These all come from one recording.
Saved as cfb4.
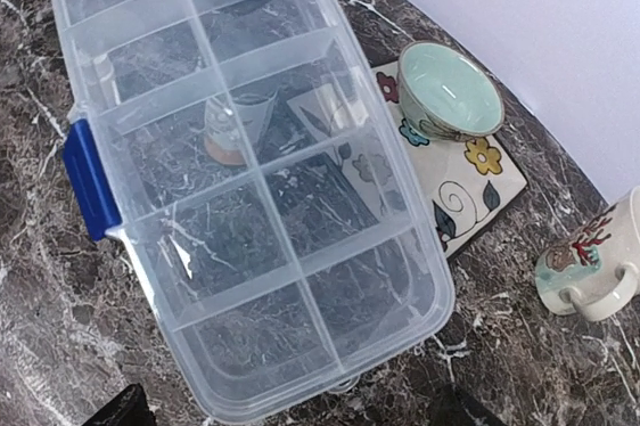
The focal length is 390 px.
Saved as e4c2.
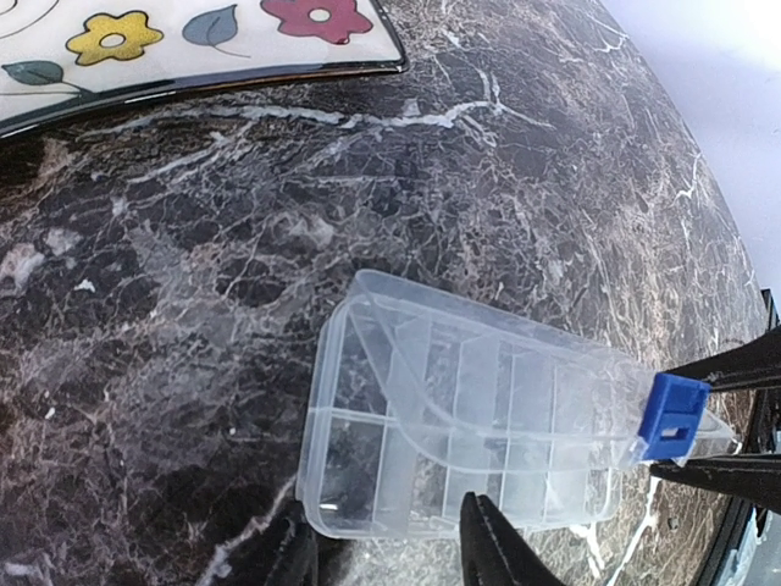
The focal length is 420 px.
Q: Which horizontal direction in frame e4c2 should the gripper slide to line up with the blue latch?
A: right
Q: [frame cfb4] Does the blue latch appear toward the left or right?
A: left
